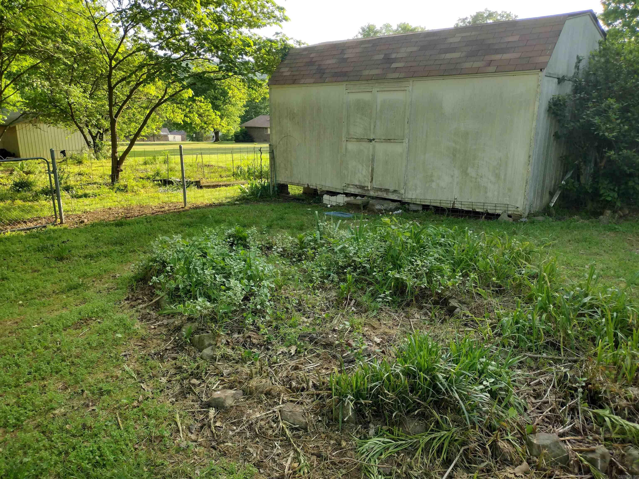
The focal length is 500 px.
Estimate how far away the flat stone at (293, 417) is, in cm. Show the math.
Edges: (279, 410), (307, 422)
Real size ≈ 15.5 cm
Apparent size = √((307 - 279)² + (422 - 410)²) = 30 px
Depth = focal length × real size / apparent size = 500 × 15.5 / 30 = 258.3 cm
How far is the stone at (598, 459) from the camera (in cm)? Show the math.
Edges: (582, 453), (606, 472)
Real size ≈ 13.2 cm
Apparent size = √((606 - 582)² + (472 - 453)²) = 31 px
Depth = focal length × real size / apparent size = 500 × 13.2 / 31 = 212.9 cm
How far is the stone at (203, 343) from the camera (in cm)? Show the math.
Edges: (192, 342), (215, 342)
Real size ≈ 16.6 cm
Apparent size = 215 - 192 = 23 px
Depth = focal length × real size / apparent size = 500 × 16.6 / 23 = 360.9 cm
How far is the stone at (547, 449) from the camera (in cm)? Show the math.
Edges: (528, 450), (567, 450)
Real size ≈ 17.5 cm
Apparent size = 567 - 528 = 39 px
Depth = focal length × real size / apparent size = 500 × 17.5 / 39 = 224.4 cm
